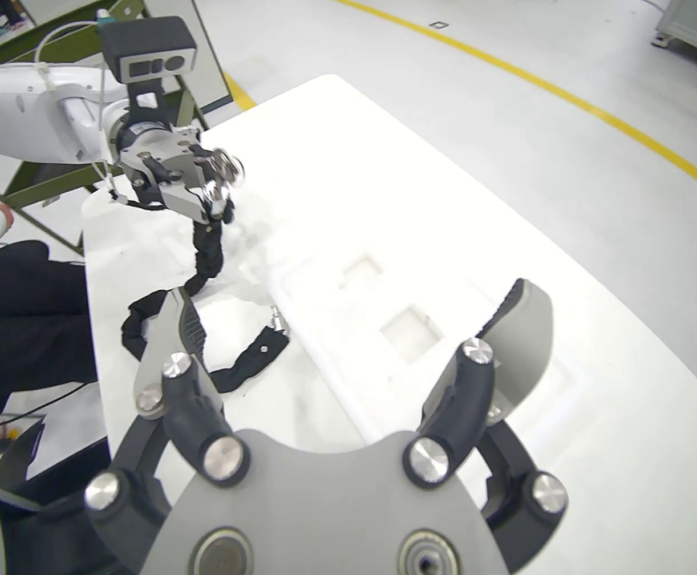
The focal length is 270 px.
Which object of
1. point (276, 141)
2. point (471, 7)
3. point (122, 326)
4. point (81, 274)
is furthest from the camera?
point (471, 7)

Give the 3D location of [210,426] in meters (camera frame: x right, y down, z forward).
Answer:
(-0.034, 0.034, 0.065)

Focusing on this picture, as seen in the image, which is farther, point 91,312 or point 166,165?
point 91,312

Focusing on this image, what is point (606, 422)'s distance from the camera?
26.7 cm

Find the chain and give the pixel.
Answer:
[209,255]

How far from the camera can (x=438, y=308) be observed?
0.301 m

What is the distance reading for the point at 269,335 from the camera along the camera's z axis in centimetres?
32.9

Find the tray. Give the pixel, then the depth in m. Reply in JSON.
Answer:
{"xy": [337, 347], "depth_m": 0.291}

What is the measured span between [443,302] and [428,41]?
2.337 m

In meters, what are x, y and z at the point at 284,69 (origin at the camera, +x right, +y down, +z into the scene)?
(-0.453, -1.523, 1.769)

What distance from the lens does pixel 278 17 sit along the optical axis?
2.188 m

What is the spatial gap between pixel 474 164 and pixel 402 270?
3.937ft

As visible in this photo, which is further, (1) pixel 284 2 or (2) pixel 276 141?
(1) pixel 284 2

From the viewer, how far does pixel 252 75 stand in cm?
177.6

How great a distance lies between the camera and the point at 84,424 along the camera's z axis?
0.529 metres

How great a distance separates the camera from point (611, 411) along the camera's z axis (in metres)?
0.270

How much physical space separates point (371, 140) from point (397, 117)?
122.1 cm

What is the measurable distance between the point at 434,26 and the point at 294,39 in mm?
1092

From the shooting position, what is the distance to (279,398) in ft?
1.019
